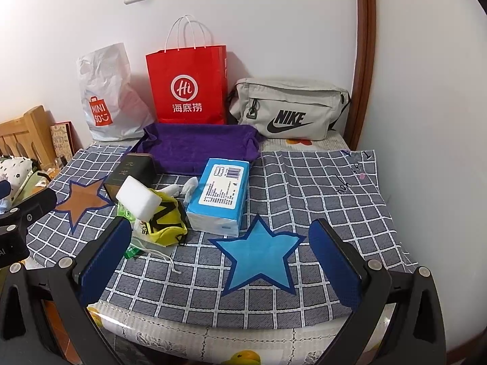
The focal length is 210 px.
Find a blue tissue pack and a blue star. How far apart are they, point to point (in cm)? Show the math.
Blue tissue pack: pixel (216, 205), depth: about 34.8 cm
Blue star: pixel (260, 254), depth: about 31.9 cm
Difference in the image plane: about 10.8 cm
Depth difference = 34.8 - 31.9 = 2.9 cm
Total distance = sqrt(difference in the image plane^2 + depth difference^2) = sqrt(10.8^2 + 2.9^2) = 11.2 cm
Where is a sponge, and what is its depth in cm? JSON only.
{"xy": [135, 197], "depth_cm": 31.8}
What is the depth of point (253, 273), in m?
0.289
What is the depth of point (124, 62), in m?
0.533
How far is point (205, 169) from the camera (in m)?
0.430
